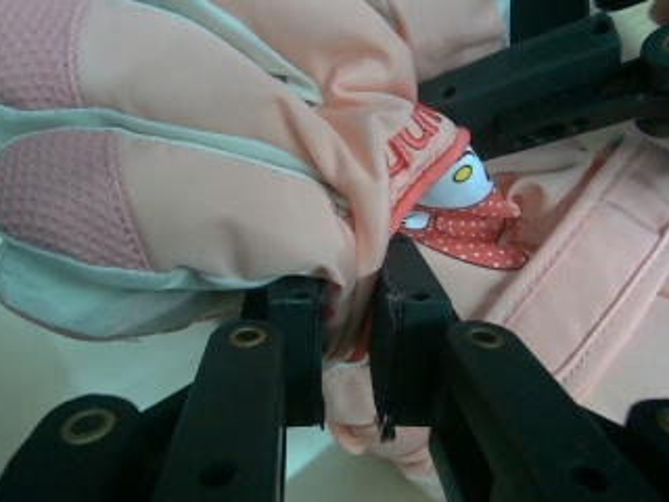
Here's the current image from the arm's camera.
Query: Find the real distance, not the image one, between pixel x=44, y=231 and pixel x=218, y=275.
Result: 0.027 meters.
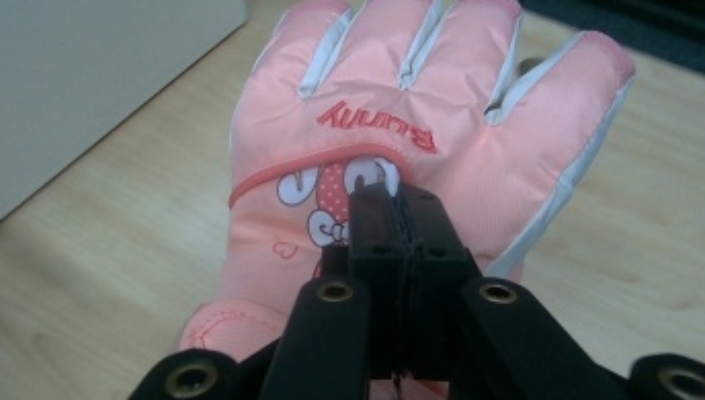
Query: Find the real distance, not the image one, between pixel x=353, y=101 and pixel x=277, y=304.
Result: 0.054 meters.
